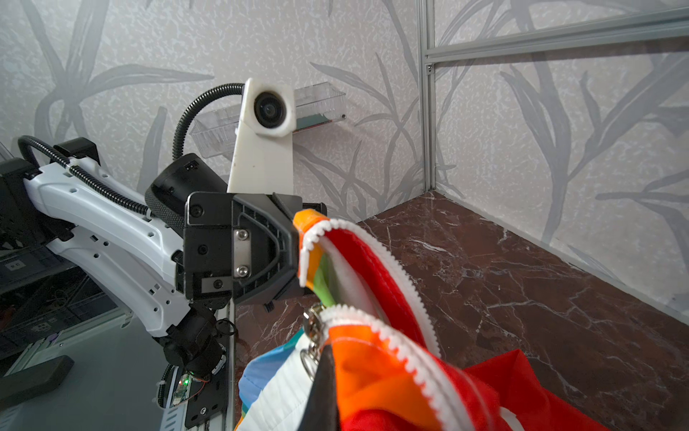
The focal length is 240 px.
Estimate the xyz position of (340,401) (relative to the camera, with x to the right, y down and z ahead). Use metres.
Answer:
(0.001, 0.046, 0.065)

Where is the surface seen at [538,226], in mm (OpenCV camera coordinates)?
(487, 20, 580)

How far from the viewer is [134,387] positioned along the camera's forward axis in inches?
19.62

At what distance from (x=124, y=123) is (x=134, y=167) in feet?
0.315

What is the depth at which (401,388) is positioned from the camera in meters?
0.063

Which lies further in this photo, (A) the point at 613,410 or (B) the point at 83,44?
(B) the point at 83,44

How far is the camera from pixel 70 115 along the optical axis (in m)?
0.512

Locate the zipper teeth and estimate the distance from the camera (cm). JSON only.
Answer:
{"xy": [394, 344], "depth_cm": 7.1}

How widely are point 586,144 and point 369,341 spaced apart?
1.992 ft

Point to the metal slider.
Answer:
(312, 324)

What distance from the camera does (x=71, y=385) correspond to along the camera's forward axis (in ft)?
1.766

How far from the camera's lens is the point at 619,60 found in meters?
0.373

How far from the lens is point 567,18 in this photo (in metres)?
0.410

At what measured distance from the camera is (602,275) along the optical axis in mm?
477

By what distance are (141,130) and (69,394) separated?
56.3 cm

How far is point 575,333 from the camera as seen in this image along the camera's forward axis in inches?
15.62

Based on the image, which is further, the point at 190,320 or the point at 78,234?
the point at 190,320

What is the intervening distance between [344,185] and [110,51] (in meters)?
0.619

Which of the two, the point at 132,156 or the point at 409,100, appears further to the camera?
the point at 409,100
